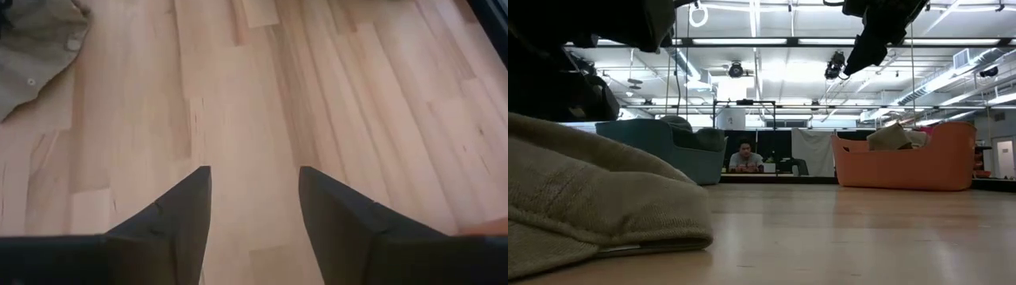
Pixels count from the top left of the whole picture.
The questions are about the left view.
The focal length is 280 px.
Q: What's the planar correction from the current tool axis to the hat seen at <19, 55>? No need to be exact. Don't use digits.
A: Left by ten inches, then up by one inch
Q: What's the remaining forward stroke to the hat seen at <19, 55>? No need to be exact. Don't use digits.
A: Ten inches
